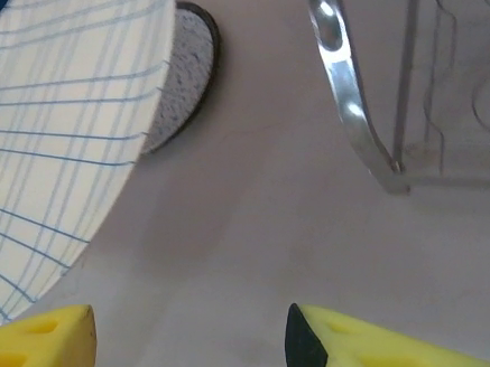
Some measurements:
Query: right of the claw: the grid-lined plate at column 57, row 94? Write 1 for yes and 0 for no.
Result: 0
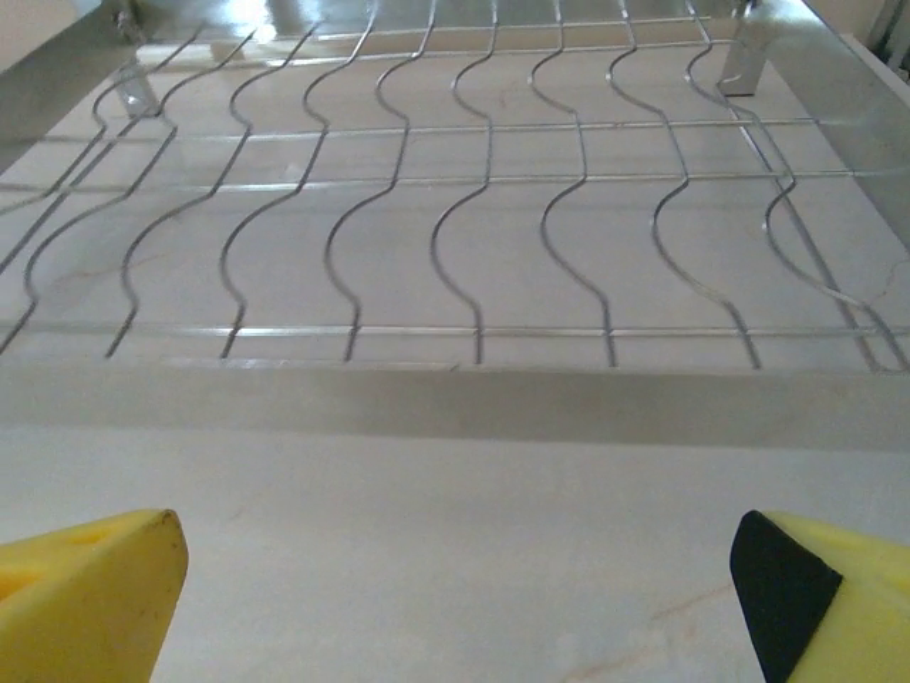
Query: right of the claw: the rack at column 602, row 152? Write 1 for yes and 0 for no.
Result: 1
